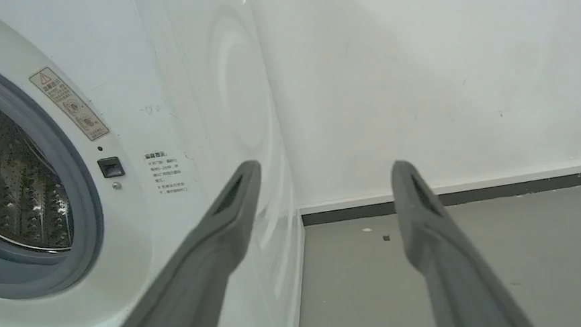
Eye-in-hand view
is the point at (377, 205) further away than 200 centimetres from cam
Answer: no
